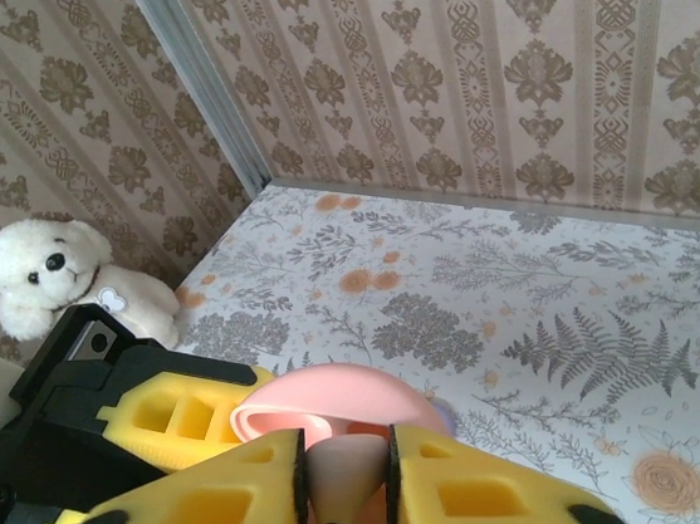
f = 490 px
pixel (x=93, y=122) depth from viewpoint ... 66 cm
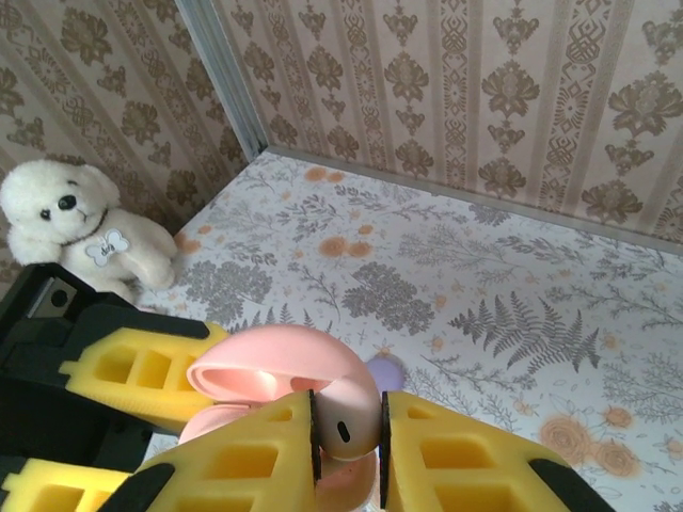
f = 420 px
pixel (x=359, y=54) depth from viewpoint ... 59 cm
